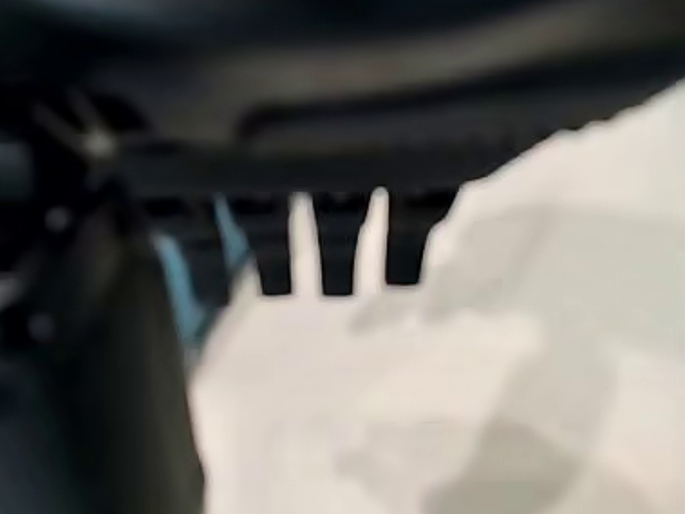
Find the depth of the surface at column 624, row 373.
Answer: roughly 0.208 m
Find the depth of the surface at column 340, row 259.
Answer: roughly 0.132 m
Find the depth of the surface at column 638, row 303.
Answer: roughly 0.215 m
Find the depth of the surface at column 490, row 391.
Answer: roughly 0.228 m
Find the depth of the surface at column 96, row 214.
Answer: roughly 0.065 m
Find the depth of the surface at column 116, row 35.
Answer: roughly 0.048 m
